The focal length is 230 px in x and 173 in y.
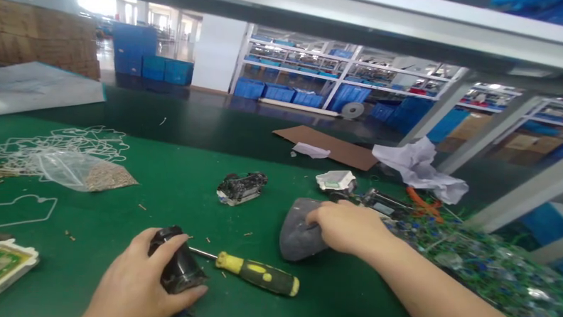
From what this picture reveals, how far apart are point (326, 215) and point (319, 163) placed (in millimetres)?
470

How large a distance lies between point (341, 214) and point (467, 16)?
35.0cm

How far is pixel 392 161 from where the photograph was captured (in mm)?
788

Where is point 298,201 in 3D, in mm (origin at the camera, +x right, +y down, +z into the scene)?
(27, 106, 446)

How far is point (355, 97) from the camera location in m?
4.569

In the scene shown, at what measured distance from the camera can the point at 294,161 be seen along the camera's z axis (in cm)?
75.4

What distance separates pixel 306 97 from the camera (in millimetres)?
4410

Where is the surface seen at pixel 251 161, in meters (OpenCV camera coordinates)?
(-0.092, 0.010, 0.661)

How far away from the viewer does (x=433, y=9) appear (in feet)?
0.969

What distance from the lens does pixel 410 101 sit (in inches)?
179.57

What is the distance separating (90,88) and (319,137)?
90.1 cm

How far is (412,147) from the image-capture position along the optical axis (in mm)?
760

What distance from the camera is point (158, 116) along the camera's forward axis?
131.61 inches

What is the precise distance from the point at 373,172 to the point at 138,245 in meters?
0.774

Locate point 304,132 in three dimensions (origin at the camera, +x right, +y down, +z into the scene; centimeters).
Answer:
(9.0, -15.0, 97.7)

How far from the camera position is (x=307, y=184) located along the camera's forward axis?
0.625 m
